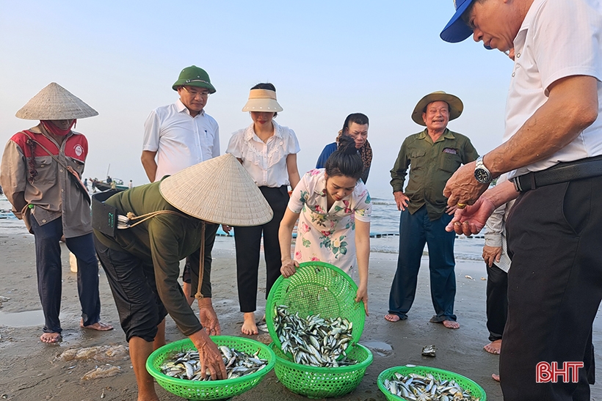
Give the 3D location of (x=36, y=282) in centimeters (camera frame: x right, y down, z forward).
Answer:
(-412, 128, 667)

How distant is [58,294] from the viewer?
4523 millimetres

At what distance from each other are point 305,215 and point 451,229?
1.98 m

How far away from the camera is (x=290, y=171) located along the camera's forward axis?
5.19m

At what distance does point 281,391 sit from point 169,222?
1665mm

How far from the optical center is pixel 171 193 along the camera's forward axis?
2.74 meters

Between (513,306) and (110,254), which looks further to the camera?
(110,254)

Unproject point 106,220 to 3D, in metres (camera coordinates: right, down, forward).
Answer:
(-1.36, 0.14, 2.99)

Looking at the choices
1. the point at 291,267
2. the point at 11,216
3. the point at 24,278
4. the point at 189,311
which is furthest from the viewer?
the point at 11,216

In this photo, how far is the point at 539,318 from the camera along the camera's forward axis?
1906 millimetres

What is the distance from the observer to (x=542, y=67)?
1.83 meters

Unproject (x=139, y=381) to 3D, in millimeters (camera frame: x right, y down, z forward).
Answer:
(-1122, 1262, 2986)

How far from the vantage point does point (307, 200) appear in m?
4.18

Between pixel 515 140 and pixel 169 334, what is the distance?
3997 mm

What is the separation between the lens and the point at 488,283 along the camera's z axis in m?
4.11

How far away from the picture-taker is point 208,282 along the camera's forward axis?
3.39 meters

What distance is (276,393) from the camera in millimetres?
3355

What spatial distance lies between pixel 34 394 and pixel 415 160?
4493 mm

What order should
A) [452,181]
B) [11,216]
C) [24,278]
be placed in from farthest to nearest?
[11,216]
[24,278]
[452,181]

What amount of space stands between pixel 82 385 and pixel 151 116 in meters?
2.78

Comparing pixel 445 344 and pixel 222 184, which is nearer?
pixel 222 184

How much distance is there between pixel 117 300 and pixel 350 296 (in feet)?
6.50

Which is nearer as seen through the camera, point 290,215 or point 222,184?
point 222,184
